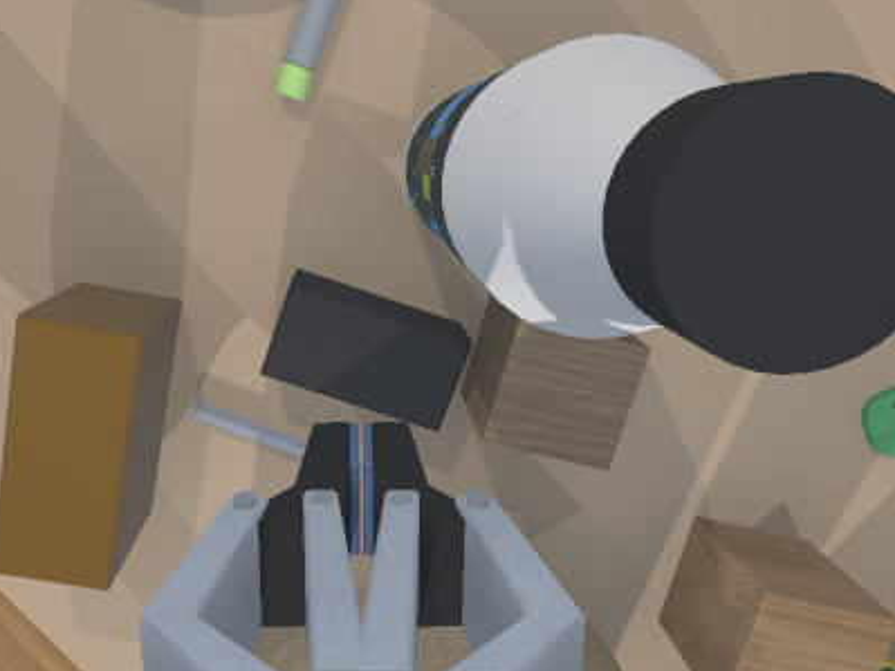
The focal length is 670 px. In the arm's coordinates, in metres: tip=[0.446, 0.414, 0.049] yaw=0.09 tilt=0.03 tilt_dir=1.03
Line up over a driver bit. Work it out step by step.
Driver bit: pixel (254, 431)
Where the gripper would land: (358, 398)
Offset right in the image ≈ -0.038 m
Offset up in the image ≈ -0.021 m
Image right, in the arm's axes = (cos(yaw), sin(yaw)) = (cos(0.09), sin(0.09)) = (0.996, 0.090)
Image up, in the arm's axes = (-sin(yaw), cos(yaw)) = (-0.090, 0.996)
Move = offset right × image right + offset up × image up = -0.038 × (0.996, 0.090) + (-0.021) × (-0.090, 0.996) = (-0.036, -0.024) m
Goal = tip + move = (0.446, 0.414) + (-0.036, -0.024) = (0.410, 0.390) m
Length of the move = √((-0.036)² + (-0.024)²) = 0.043 m
Lined up before the move (within 0.02 m)? 0.043 ≥ 0.02, so no
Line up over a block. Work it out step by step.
Block: pixel (366, 351)
Where the gripper would land: (358, 398)
Offset right in the image ≈ 0.003 m
Offset up in the image ≈ 0.017 m
Image right, in the arm's axes = (cos(yaw), sin(yaw)) = (cos(0.09), sin(0.09)) = (0.996, 0.090)
Image up, in the arm's axes = (-sin(yaw), cos(yaw)) = (-0.090, 0.996)
Move = offset right × image right + offset up × image up = 0.003 × (0.996, 0.090) + 0.017 × (-0.090, 0.996) = (0.001, 0.017) m
Goal = tip + move = (0.446, 0.414) + (0.001, 0.017) = (0.447, 0.431) m
Length of the move = √(0.001² + 0.017²) = 0.017 m
Lined up before the move (within 0.02 m)? 0.017 < 0.02, so yes
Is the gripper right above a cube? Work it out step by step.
Cube: pixel (550, 389)
Where the gripper would land: (358, 398)
Offset right in the image ≈ 0.058 m
Offset up in the image ≈ 0.008 m
Image right, in the arm's axes = (cos(yaw), sin(yaw)) = (cos(0.09), sin(0.09)) = (0.996, 0.090)
Image up, in the arm's axes = (-sin(yaw), cos(yaw)) = (-0.090, 0.996)
Move = offset right × image right + offset up × image up = 0.058 × (0.996, 0.090) + 0.008 × (-0.090, 0.996) = (0.057, 0.013) m
Goal = tip + move = (0.446, 0.414) + (0.057, 0.013) = (0.503, 0.427) m
Length of the move = √(0.057² + 0.013²) = 0.058 m
Lined up (within 0.02 m)? 0.058 ≥ 0.02, so no
